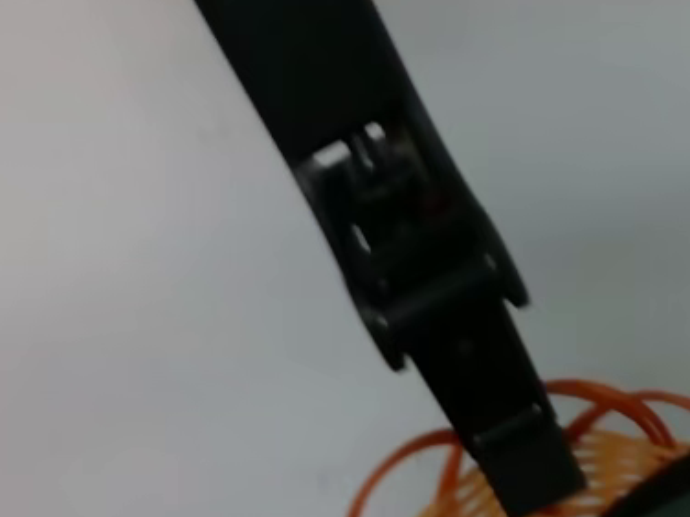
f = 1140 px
| range to the spot at column 127, row 167 (inches) | 14.6 |
| the spot at column 602, row 217 observed depth (inches) | 14.0 |
| distance camera to the spot at column 279, row 387 (inches) | 13.6 |
| the spot at column 48, row 479 distance from viewpoint (inches) | 13.5 |
| Distance (the spot at column 279, row 387, the spot at column 656, row 252) (inches) | 4.9 |
| distance from the spot at column 534, row 88 to the spot at column 602, row 217 (inches) | 1.9 |
